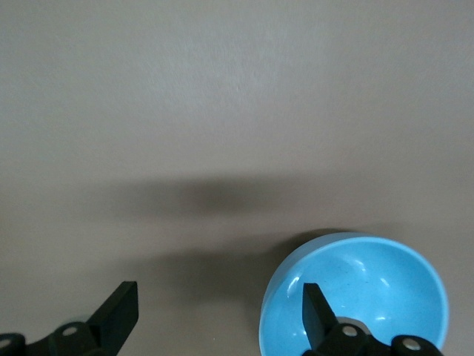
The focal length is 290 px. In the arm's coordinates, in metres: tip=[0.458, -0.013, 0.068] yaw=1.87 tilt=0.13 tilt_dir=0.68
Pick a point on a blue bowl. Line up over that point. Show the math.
Blue bowl: at (375, 282)
Where the gripper would land: (222, 239)
Gap right in the picture ≈ 0.125 m
Gap up in the picture ≈ -0.036 m
Picture right, in the arm's axes = (cos(yaw), sin(yaw)) = (cos(1.87), sin(1.87)) = (-0.295, 0.956)
Picture up, in the arm's axes = (-sin(yaw), cos(yaw)) = (-0.956, -0.295)
Move = gap right × picture right + gap up × picture up = 0.125 × (-0.295, 0.956) + (-0.036) × (-0.956, -0.295) = (-0.002, 0.130) m
New position = tip + move = (0.458, -0.013) + (-0.002, 0.130) = (0.456, 0.117) m
Length of the move = √((-0.002)² + 0.130²) = 0.130 m
Already lined up (within 0.02 m)? 0.130 ≥ 0.02, so no
